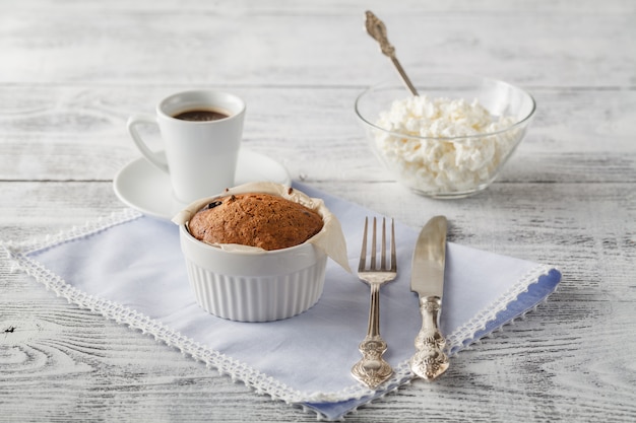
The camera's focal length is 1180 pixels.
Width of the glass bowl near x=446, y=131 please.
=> About 0.113 m.
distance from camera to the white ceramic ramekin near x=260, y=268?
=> About 0.677 m.
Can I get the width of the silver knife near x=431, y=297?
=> About 0.019 m.
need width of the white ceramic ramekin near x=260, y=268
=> About 0.093 m.
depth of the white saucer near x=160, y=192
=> About 0.837 m.
